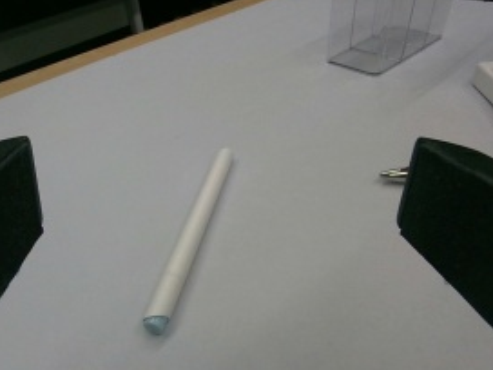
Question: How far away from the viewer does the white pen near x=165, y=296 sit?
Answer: In camera coordinates, the white pen near x=165, y=296 has a depth of 8 inches.

